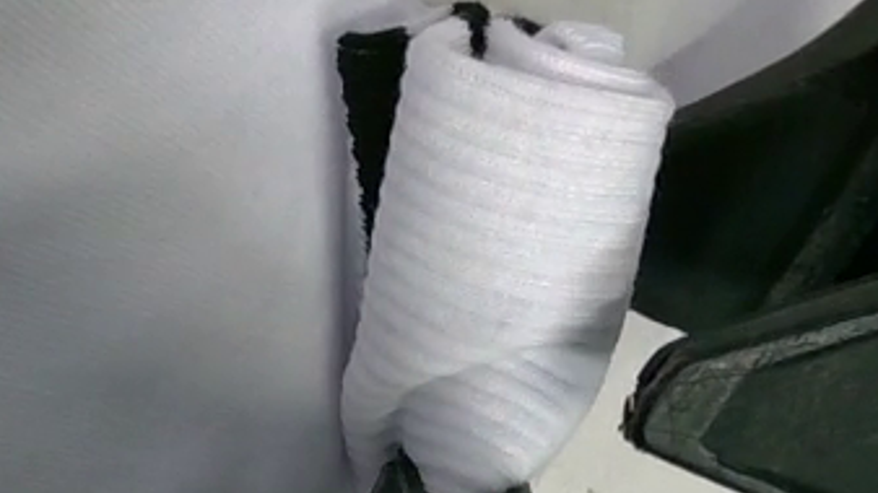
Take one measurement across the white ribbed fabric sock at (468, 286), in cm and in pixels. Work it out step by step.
Physical span ~ 3.5 cm
Opposite edges: (369, 267), (621, 316)
Span in the image = sqrt((621 - 369)**2 + (316 - 267)**2) = 257 px
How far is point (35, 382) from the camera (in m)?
0.116
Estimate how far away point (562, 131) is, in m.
0.123
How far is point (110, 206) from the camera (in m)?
0.116
